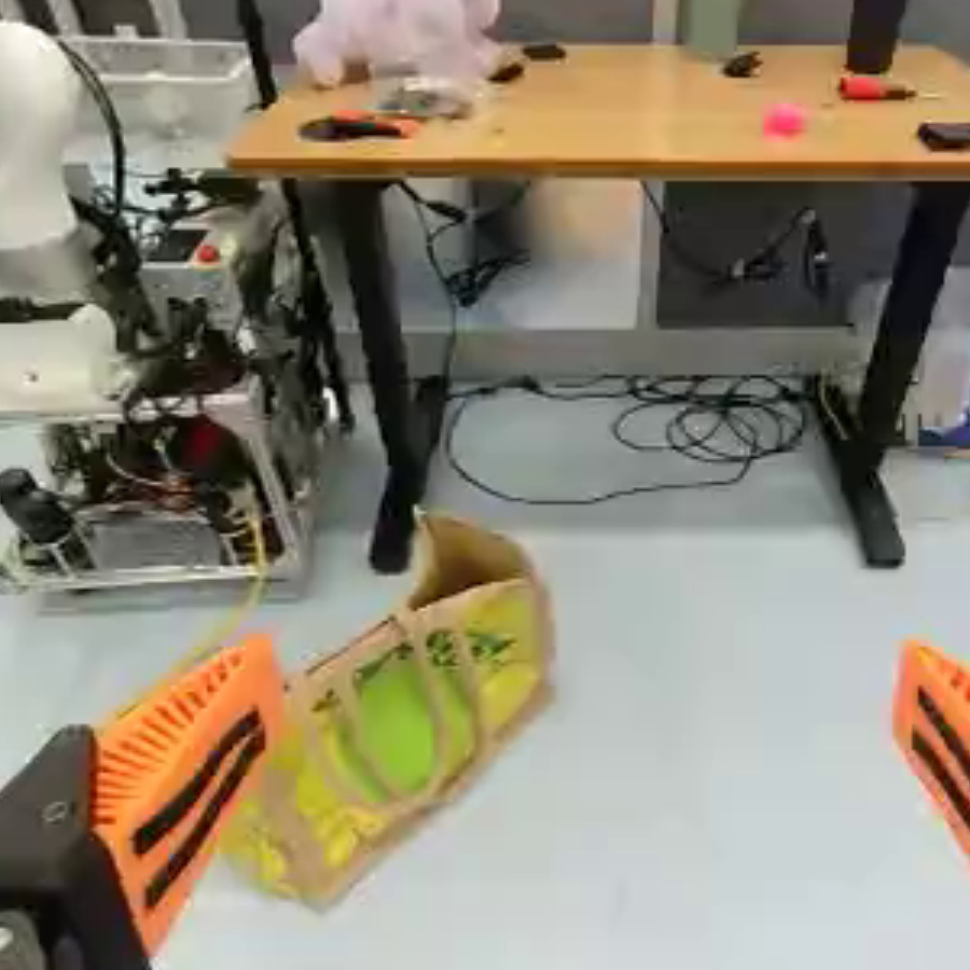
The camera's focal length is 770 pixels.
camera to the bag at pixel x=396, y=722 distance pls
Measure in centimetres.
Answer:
approx. 95.5 centimetres
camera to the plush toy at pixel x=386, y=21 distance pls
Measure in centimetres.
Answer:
approx. 108.5 centimetres
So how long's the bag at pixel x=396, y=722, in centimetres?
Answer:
approx. 49.8 centimetres
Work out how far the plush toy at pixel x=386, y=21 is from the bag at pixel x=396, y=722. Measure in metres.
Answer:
approx. 0.963 metres
